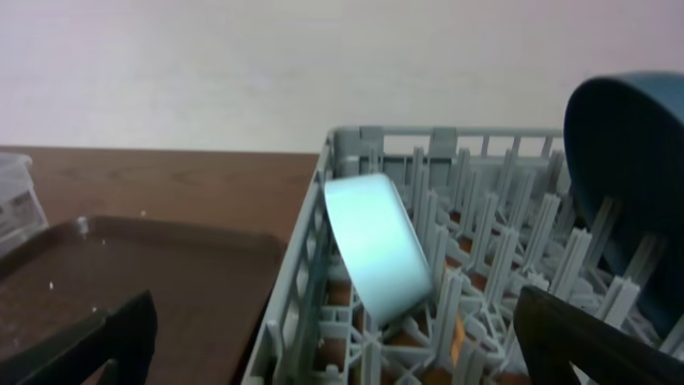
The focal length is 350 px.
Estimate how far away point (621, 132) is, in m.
0.260
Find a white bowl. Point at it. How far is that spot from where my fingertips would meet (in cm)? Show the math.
Where the fingertips would meet: at (338, 317), depth ≈ 9.5 cm
White bowl: at (376, 239), depth ≈ 22.5 cm
Forward = object depth - fingertip depth = 22.5 - 9.5 = 13.0 cm
Right of the fingertips ≈ 2.5 cm
Down from the fingertips ≈ -0.3 cm
Total distance = √(forward² + right² + down²) = √(13.0² + 2.5² + (-0.3)²) = 13.2 cm
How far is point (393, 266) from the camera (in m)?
0.222
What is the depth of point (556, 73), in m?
0.531
